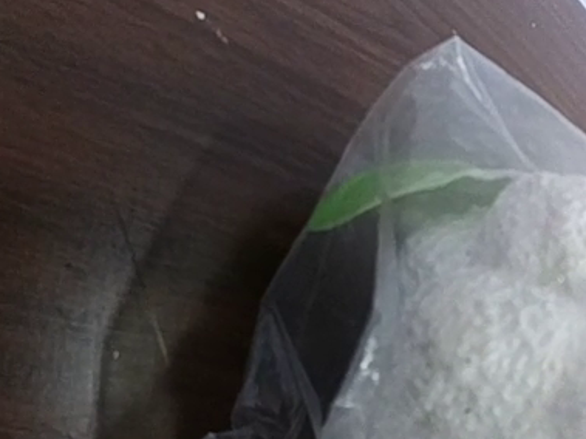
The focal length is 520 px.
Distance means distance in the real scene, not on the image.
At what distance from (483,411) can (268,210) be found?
0.303 feet

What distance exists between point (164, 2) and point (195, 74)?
0.026m

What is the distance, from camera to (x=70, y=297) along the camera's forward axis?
108 millimetres

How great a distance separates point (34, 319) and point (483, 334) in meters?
0.089

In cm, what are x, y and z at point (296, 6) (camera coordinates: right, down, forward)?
(0.0, -7.6, 17.6)

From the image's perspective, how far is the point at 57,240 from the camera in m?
0.110

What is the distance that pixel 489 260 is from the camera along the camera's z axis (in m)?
0.075

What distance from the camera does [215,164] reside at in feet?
0.458

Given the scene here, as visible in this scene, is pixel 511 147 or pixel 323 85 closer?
pixel 511 147

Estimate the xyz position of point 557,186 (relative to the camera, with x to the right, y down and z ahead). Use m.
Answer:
(0.044, -0.006, 0.080)

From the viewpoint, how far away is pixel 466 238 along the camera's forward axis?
78mm

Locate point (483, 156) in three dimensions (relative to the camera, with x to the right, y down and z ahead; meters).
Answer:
(0.033, -0.011, 0.086)

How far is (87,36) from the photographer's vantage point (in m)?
0.126

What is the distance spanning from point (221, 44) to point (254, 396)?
0.334 feet

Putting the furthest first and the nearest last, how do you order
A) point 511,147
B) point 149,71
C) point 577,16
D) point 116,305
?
point 577,16, point 149,71, point 116,305, point 511,147

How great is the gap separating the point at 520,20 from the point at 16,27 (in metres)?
0.300

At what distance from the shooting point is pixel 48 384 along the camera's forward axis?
99 millimetres

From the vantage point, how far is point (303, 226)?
0.150 metres

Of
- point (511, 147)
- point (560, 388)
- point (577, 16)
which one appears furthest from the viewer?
point (577, 16)

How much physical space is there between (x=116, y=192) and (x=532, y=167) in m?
0.092

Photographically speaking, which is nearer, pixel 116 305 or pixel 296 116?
pixel 116 305

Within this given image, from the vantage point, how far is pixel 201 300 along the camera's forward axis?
0.127m

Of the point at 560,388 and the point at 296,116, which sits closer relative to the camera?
the point at 560,388
